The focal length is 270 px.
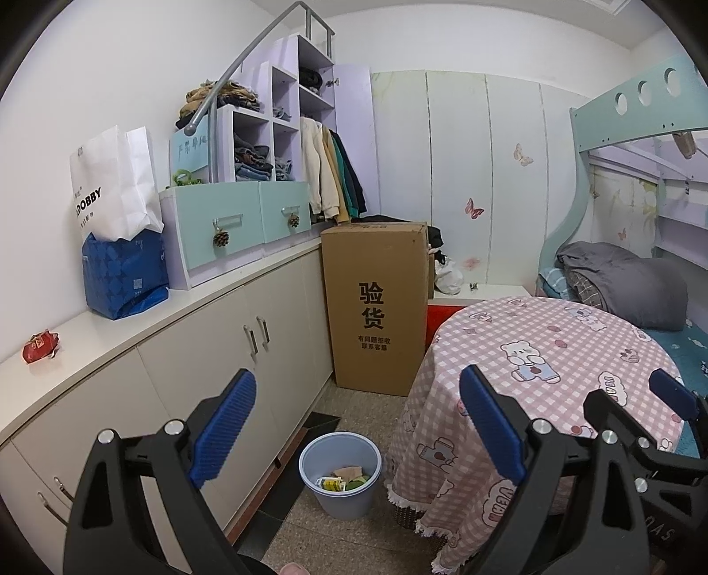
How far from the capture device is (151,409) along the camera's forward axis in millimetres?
426

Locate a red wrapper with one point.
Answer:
[39,347]

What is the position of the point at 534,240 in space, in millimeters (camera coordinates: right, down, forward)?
(1160, -360, 1476)

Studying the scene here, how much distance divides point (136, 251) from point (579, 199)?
7.233ft

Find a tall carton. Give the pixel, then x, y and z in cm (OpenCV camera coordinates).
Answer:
(376, 309), at (9.0, 6.2, 118.7)

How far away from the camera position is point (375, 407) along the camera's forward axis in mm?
1246

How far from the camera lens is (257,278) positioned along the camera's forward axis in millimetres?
794

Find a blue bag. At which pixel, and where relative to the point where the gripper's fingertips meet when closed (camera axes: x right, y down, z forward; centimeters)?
(126, 279), offset (-56.0, -7.5, 35.6)

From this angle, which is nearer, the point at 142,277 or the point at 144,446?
the point at 144,446

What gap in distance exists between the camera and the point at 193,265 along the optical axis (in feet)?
2.17

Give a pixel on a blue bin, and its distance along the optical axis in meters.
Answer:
[340, 475], 0.794 meters

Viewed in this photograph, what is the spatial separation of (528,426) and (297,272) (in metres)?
1.01

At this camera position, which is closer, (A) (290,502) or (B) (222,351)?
(B) (222,351)

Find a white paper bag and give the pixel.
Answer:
(115, 186)

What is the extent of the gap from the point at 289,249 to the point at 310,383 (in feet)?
1.98

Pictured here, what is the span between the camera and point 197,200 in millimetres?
639

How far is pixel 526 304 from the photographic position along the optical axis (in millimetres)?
590

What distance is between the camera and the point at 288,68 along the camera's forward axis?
3.274ft

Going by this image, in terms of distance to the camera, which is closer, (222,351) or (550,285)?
(222,351)

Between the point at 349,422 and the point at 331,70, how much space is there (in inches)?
83.09

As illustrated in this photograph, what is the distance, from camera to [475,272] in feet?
5.49

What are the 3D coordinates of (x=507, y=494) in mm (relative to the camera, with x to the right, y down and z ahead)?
(181, 238, 222)
